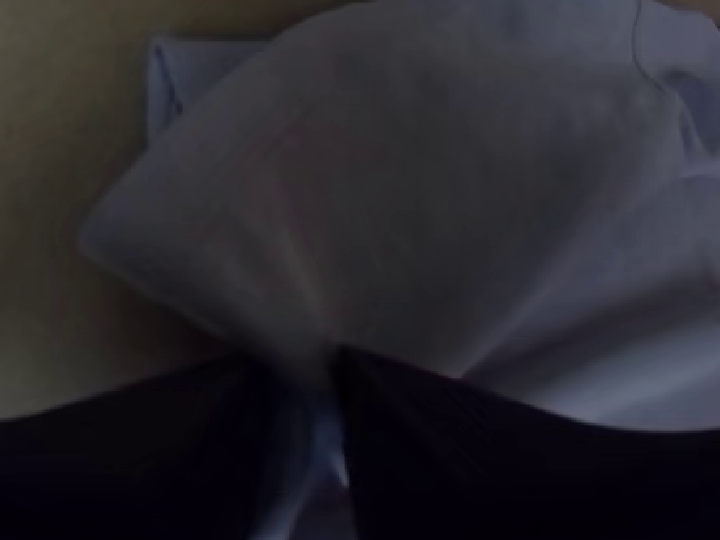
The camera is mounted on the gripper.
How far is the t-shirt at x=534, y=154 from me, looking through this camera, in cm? 14.8
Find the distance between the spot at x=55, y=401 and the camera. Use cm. 10.3
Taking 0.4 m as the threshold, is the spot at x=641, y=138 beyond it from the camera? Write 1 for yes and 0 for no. 0
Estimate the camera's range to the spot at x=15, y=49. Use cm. 12.2
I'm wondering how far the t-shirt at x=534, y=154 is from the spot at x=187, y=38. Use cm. 10.1
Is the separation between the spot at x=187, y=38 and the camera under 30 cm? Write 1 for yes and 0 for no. 1
